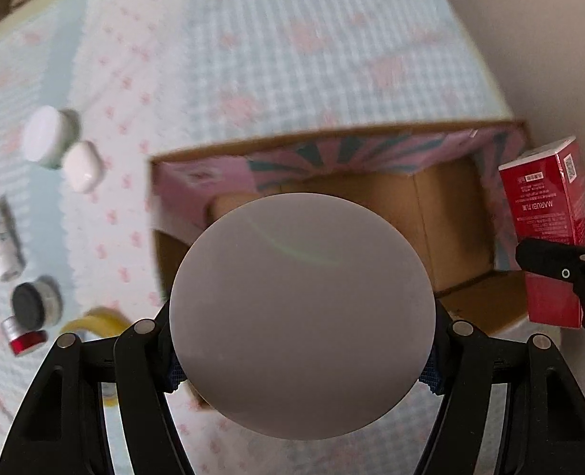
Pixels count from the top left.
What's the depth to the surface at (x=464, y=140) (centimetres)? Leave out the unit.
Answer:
20.4
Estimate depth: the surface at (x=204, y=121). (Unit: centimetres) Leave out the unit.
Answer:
26.6
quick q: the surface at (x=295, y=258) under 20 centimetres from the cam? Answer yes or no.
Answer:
Yes.
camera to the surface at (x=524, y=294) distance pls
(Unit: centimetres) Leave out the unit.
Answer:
19.7
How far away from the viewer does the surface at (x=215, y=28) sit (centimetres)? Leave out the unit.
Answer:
27.1
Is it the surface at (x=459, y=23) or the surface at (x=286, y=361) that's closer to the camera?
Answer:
surface at (x=286, y=361)
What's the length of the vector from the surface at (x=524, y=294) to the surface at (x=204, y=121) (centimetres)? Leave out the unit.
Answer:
34.7
